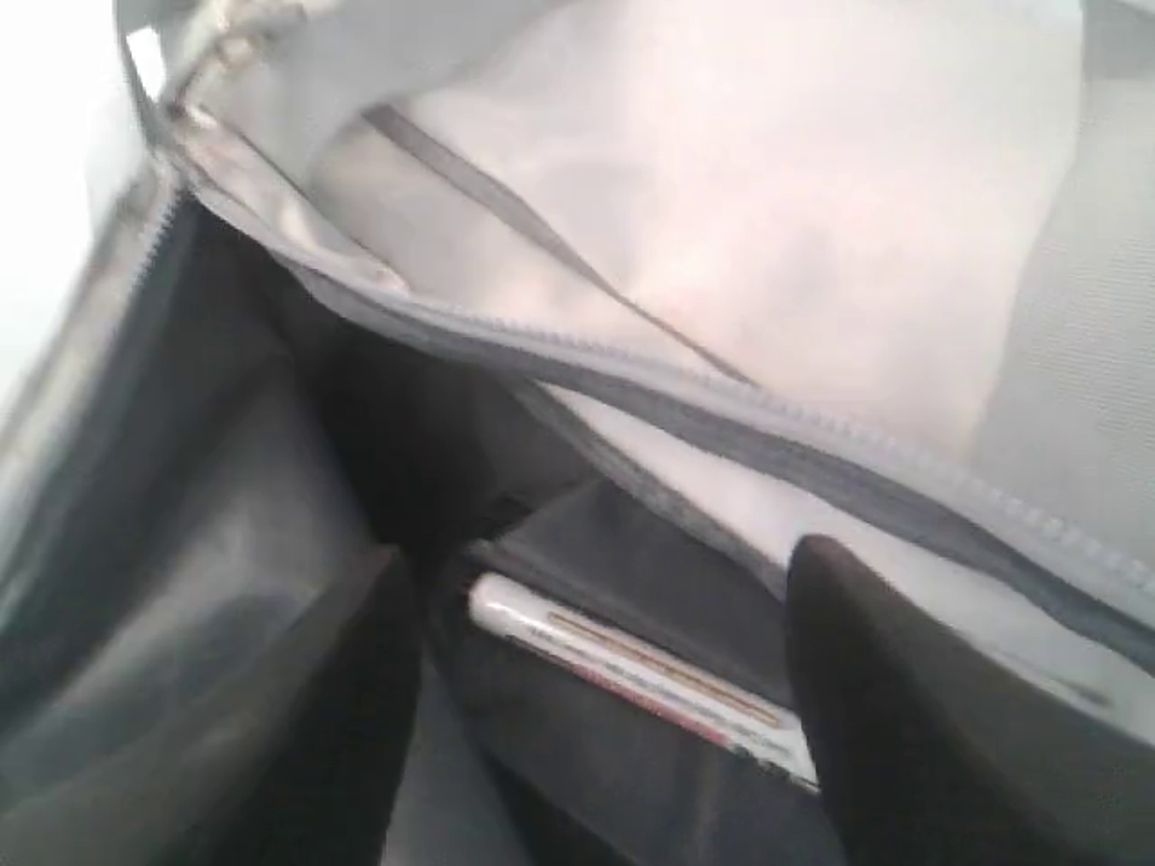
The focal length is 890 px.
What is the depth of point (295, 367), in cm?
28.0
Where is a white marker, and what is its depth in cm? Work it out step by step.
Pixel: (632, 668)
Edges: (637, 704), (662, 652)
Apparent span = sqrt((662 - 637)^2 + (704 - 652)^2) = 58 px
Actual span: about 1.3 cm
Depth = focal length * actual span / apparent span = 890 * 1.3 / 58 = 19.9 cm
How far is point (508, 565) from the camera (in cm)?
21.5
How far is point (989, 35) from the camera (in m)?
0.23
